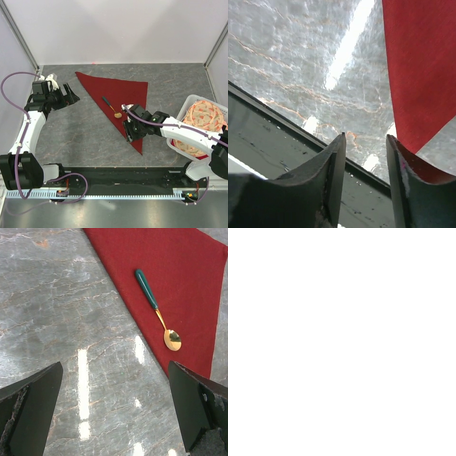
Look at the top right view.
- aim check on the napkin at (x=442, y=56), tolerance 4 centimetres
Answer in JSON.
- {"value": false}
- The napkin at (x=442, y=56): how far in front of the fingers, along the direction the hand points? I need it in centimeters. No need to be exact. Answer in JSON.
- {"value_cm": 9}
